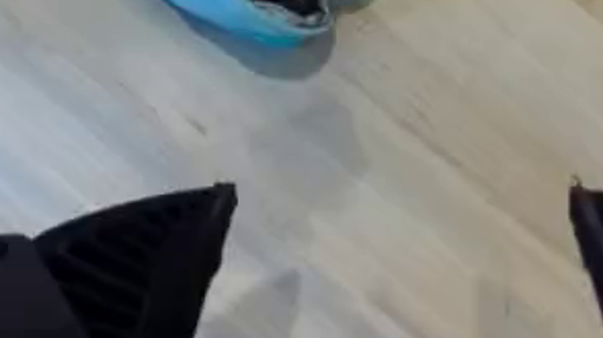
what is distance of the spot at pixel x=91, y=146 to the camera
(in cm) Depth: 43.1 centimetres.
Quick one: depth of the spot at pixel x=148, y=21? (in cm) Roughly 44.1 centimetres from the viewpoint.
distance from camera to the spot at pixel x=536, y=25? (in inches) The depth is 17.8 inches.
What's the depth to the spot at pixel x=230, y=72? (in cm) It's about 43.9 centimetres away.
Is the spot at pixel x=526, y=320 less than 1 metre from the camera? yes
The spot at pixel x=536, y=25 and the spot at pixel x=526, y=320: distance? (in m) Estimated: 0.180 metres.
